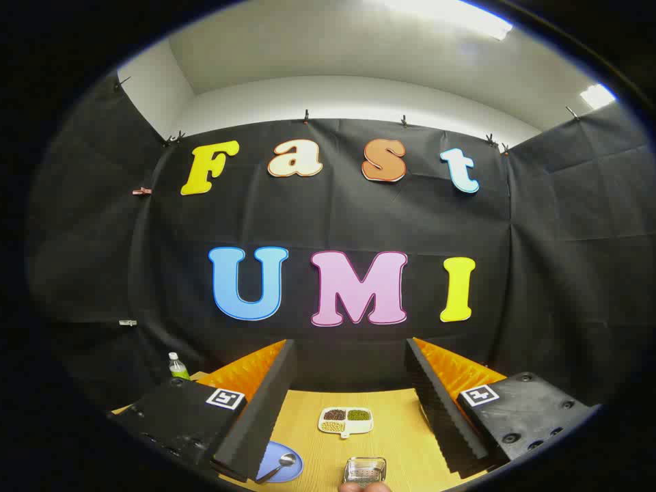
> Any idea how far pixel column 379, row 227 is from the point at column 346, row 226? I need it in inches. Number only.
4.6
> How far is pixel column 392, row 230 from me, looking through this camera? I need it in inches. Number only.
30.8
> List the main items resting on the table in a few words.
Divided dish, plate, spoon, clear container, bottle
> At what distance from the camera does pixel column 301, row 255 appear? I need it in inches. Number only.
30.5
> Which is farther out, the point at column 346, row 226 or pixel column 273, row 96?
pixel column 273, row 96
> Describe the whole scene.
A fisheye view shows a gripper with two dark jaws and orange inner parts reaching over a table. On the table are a divided white dish of small grains or beans, a blue plate with a spoon, and a small clear container with fingertips beside it. Behind it hangs black fabric with colorful letters spelling "Fast UMI".
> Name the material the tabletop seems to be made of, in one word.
Wood
